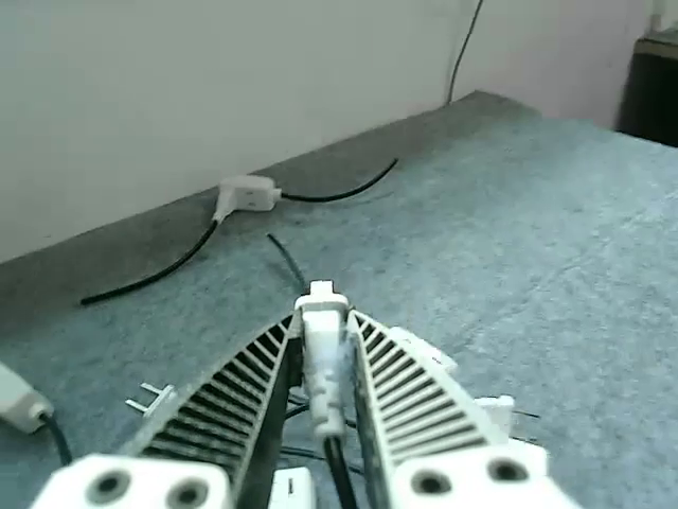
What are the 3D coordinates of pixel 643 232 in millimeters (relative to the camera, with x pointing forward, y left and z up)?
(402, -255, 18)

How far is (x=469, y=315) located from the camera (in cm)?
32.9

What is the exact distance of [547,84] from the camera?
0.806 metres

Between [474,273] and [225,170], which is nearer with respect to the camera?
[474,273]

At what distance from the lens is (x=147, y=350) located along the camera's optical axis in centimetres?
30.9

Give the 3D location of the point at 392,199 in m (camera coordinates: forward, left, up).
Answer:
(0.457, -0.051, 0.052)

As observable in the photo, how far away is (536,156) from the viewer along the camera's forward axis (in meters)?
0.526

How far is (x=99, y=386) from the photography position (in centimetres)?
28.8

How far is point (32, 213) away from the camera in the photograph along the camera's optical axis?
0.382 m

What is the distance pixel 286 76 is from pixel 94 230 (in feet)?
0.763

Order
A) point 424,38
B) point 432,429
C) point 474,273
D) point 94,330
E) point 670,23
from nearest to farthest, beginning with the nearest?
point 432,429 < point 94,330 < point 474,273 < point 424,38 < point 670,23

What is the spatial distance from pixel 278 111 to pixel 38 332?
296mm

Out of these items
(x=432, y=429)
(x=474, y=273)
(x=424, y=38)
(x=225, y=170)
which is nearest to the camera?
(x=432, y=429)

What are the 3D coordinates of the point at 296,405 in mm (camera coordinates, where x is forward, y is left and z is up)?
(271, 24, -86)

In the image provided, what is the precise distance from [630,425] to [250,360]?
0.241 meters

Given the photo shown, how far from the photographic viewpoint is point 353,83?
1.771 feet

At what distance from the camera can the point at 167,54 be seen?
0.398m

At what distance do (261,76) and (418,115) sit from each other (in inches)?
9.82

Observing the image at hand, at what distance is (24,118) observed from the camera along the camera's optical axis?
351 mm

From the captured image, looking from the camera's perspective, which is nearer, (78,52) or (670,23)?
(78,52)

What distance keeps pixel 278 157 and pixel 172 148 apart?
11.8 centimetres

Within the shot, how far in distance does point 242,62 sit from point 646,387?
404mm

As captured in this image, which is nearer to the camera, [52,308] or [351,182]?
[52,308]
